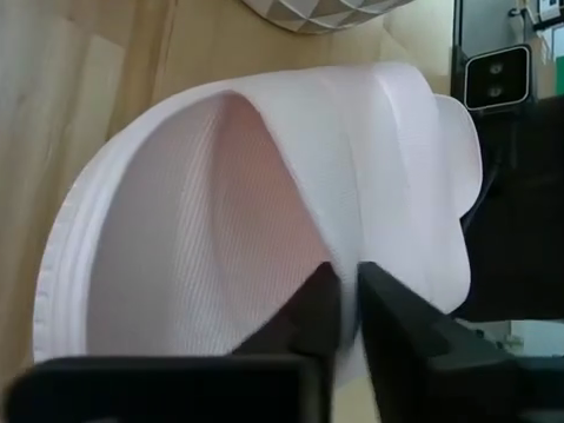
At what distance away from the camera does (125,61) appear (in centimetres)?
12.6

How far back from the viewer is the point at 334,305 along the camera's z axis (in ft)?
0.255

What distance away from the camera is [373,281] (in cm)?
8.9

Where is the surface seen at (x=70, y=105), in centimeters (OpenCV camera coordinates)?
(-6.0, -3.0, 11.5)

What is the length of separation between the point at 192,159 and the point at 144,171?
0.016 m

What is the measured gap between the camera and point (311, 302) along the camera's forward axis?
0.078 metres

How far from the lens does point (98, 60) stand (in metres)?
0.121

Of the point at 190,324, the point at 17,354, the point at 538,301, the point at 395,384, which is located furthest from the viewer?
the point at 538,301

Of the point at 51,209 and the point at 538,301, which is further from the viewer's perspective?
the point at 538,301

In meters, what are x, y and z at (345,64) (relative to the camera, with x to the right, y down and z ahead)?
(0.034, -0.078, 0.200)

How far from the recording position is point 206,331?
0.127 m

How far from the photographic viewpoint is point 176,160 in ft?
0.393

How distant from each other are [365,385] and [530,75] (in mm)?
218

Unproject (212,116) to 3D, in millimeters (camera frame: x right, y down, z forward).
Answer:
(-21, -29, 119)

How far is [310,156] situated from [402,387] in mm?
63

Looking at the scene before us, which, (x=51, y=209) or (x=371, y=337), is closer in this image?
(x=371, y=337)

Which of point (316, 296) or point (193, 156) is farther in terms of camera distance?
point (193, 156)

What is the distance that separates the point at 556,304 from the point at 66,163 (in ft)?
1.923

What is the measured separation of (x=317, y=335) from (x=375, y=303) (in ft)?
0.070

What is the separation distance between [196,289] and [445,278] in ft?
0.297

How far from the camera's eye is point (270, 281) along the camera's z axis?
133mm

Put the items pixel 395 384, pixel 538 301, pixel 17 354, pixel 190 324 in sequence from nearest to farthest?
pixel 395 384
pixel 17 354
pixel 190 324
pixel 538 301

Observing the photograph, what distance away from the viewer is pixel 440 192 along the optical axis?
141 millimetres
